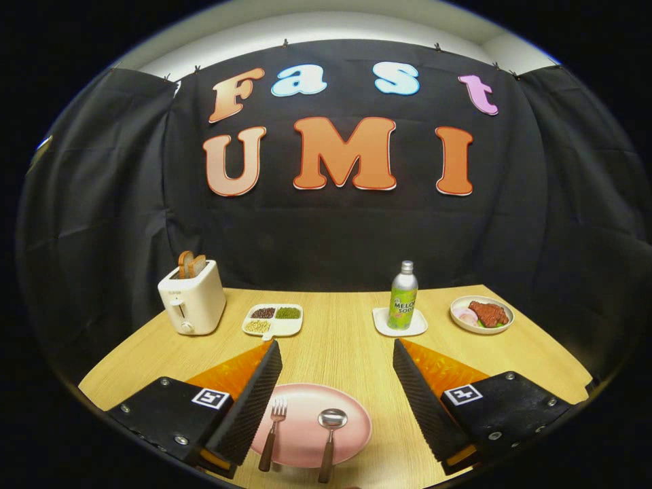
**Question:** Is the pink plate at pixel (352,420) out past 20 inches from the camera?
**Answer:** No.

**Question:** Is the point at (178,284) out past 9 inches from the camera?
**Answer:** Yes.

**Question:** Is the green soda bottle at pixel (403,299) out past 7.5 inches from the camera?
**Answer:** Yes.

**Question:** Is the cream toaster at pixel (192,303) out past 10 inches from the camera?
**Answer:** Yes.

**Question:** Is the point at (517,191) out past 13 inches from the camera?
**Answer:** Yes.

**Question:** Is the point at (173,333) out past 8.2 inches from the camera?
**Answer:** Yes.

